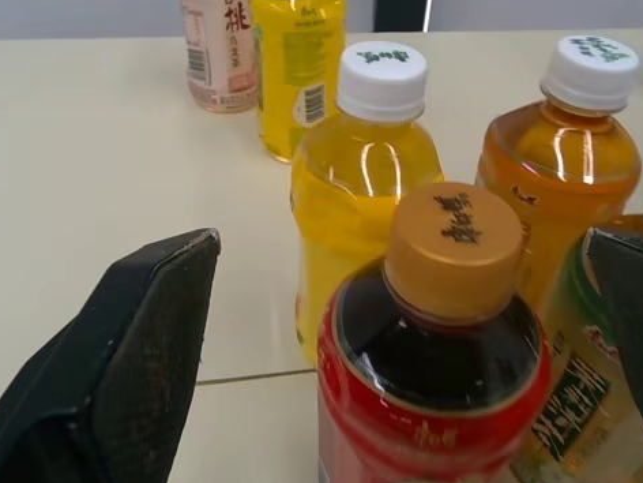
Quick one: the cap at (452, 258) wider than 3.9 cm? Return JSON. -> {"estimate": false}
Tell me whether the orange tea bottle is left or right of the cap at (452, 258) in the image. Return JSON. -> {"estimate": "right"}
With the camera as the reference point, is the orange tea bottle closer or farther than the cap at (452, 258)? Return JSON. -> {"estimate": "farther"}
